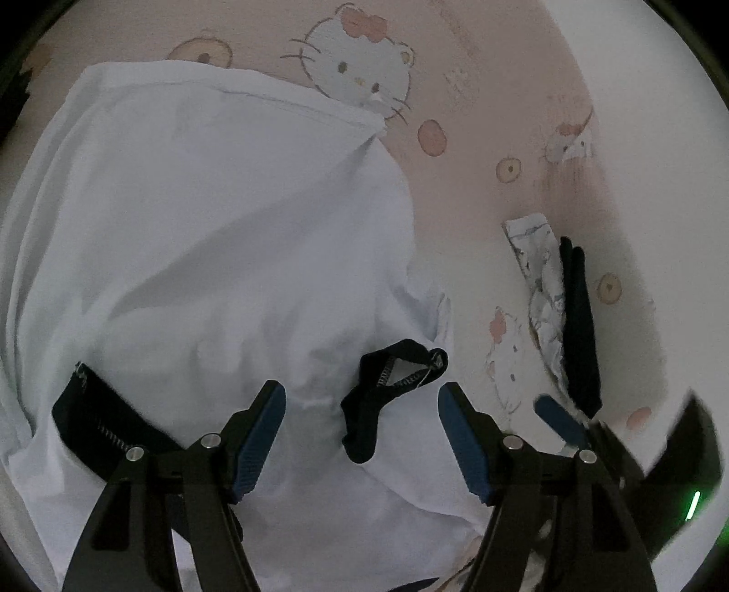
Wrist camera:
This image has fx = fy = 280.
Depth comparison between the point at <499, 447> and the point at <253, 387>: which is farther?
the point at <253, 387>

Could you estimate how far the point at <464, 428> is from the camera?
0.094 m

Is the point at <535, 272> located more distant from the camera compared to the point at <483, 489>?
yes

In this picture, how far from the camera is the point at <190, 490>?
0.055 m

What is the depth value of the point at <554, 277>?
0.382 m

I want to know how far the point at <499, 447> is from the point at <464, 428>.
0.018 m

